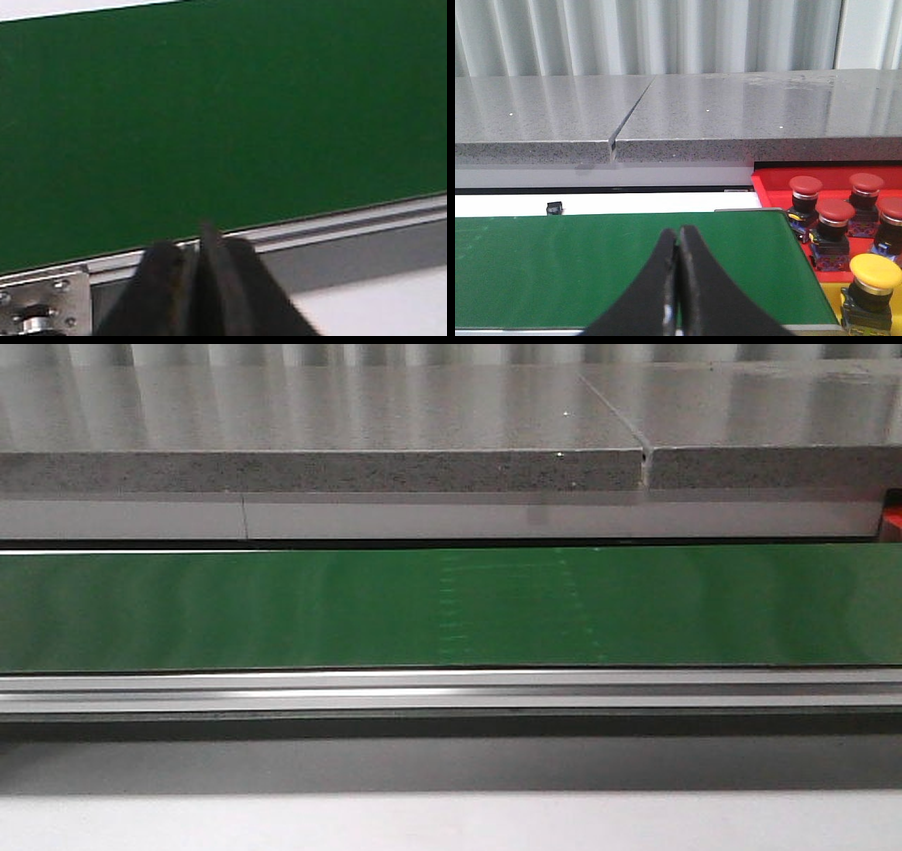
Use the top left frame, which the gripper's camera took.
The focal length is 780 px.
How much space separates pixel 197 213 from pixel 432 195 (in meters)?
0.108

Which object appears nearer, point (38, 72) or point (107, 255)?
point (107, 255)

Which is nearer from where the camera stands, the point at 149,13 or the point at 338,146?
the point at 338,146

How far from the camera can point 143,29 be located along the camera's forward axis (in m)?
0.408

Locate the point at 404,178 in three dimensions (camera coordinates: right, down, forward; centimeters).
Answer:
(8.3, 0.4, 36.3)

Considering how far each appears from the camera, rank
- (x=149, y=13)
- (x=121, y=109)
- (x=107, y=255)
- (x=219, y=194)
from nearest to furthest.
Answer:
(x=107, y=255), (x=219, y=194), (x=121, y=109), (x=149, y=13)

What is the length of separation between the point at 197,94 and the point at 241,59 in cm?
3.4

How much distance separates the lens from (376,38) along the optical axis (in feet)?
1.363

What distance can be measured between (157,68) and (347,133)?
10.1cm

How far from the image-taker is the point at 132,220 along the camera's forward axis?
1.112 ft

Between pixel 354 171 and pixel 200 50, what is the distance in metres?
0.104

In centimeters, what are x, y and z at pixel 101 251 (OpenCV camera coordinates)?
(-5.1, 3.5, 32.9)

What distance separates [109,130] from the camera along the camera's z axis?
0.367 m

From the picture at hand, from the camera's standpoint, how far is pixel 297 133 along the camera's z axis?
0.374m

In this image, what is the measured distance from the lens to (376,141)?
14.74 inches

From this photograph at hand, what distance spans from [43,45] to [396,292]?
222 mm

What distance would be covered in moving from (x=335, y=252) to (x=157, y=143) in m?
0.099

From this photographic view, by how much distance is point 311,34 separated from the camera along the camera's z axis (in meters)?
0.414

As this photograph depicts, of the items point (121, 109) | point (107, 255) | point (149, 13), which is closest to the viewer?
point (107, 255)

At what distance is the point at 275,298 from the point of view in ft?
0.328

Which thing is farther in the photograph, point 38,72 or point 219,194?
point 38,72

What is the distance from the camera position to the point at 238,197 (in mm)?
350

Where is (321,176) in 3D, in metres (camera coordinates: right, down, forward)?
(0.045, 0.004, 0.360)
